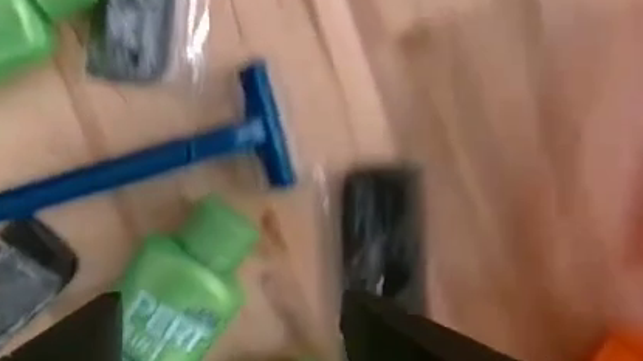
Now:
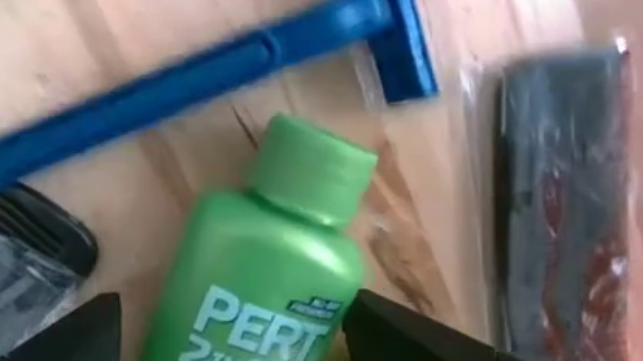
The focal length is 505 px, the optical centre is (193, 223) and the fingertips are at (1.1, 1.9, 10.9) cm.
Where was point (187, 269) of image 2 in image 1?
[131, 282]
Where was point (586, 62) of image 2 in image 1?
[393, 171]
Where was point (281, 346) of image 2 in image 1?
[177, 337]
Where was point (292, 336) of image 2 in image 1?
[185, 332]
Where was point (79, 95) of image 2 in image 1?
[75, 165]
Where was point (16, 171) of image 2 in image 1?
[31, 207]
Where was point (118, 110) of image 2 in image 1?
[98, 177]
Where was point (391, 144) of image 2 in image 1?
[274, 213]
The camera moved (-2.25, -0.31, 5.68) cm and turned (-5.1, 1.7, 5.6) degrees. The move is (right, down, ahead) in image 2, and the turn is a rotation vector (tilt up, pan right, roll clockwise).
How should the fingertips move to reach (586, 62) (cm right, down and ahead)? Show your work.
In image 1: (393, 171)
Lens distortion: small
Corrected for the turn = (393, 171) rotated by (5.1, -1.7, -5.6) degrees = (370, 107)
Shift in x = 370 - 586 = -216 px
Pixels from centre = 370 - 193 = 177 px
Depth = (focal length * move right - pixels from centre * move ahead) / shift = (505 * (-2.25) - 177 * 5.68) / (-216) = (-1136.25 - 1005.36) / (-216) = -2141.61 / (-216) = 9.9 cm
Right of the camera = (x - centre x) * depth / focal length = (586 - 193) * 9.9 / 505 = 7.7 cm
Down from the camera = (y - centre y) * depth / focal length = (62 - 223) * 9.9 / 505 = -3.2 cm
Offset = (right, down, depth) - fingertips = (7.7, -3.2, 9.9) - (1.1, 1.9, 10.9) = (6.6, -5.1, -1.0) cm
Between the fingers? no
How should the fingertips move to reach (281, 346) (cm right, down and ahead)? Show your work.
In image 1: (177, 337)
Lens distortion: small
Corrected for the turn = (177, 337) rotated by (5.1, -1.7, -5.6) degrees = (171, 292)
Shift in x = 171 - 281 = -110 px
Pixels from centre = 171 - 193 = -22 px
Depth = (focal length * move right - pixels from centre * move ahead) / shift = (505 * (-2.25) - (-22) * 5.68) / (-110) = (-1136.25 - (-124.96)) / (-110) = -1011.29 / (-110) = 9.2 cm
Right of the camera = (x - centre x) * depth / focal length = (281 - 193) * 9.2 / 505 = 1.6 cm
Down from the camera = (y - centre y) * depth / focal length = (346 - 223) * 9.2 / 505 = 2.2 cm
Offset = (right, down, depth) - fingertips = (1.6, 2.2, 9.2) - (1.1, 1.9, 10.9) = (0.5, 0.3, -1.7) cm
Between the fingers? yes
